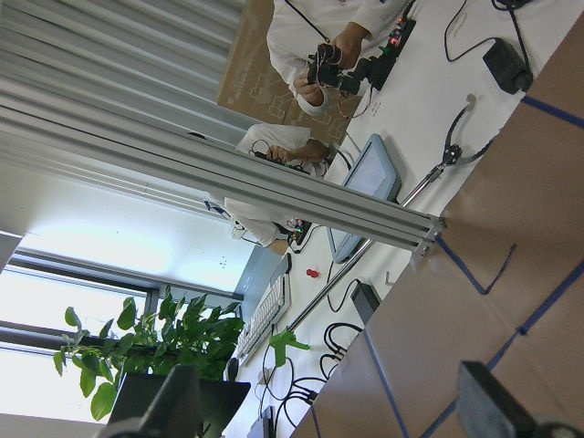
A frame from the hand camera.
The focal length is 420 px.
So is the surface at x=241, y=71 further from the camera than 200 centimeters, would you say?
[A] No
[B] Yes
[B] Yes
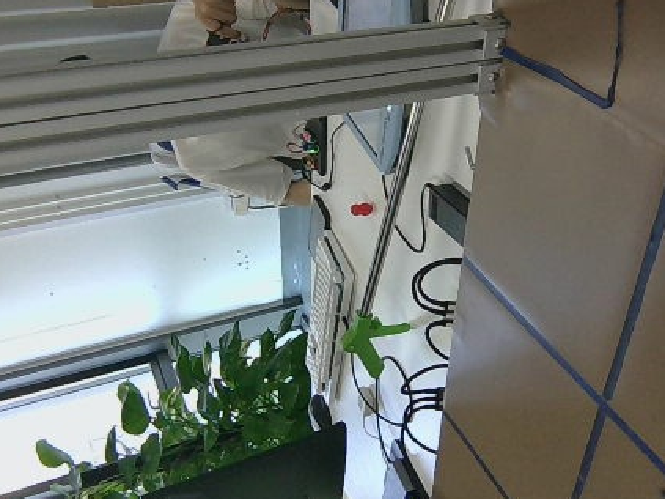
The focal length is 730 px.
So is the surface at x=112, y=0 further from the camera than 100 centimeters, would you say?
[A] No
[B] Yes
[B] Yes
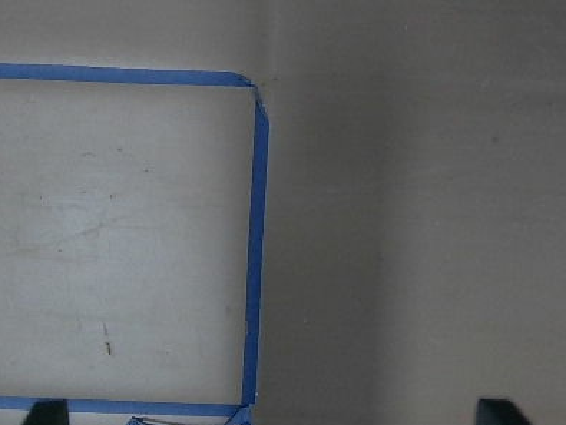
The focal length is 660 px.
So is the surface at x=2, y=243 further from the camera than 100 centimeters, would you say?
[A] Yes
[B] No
[B] No
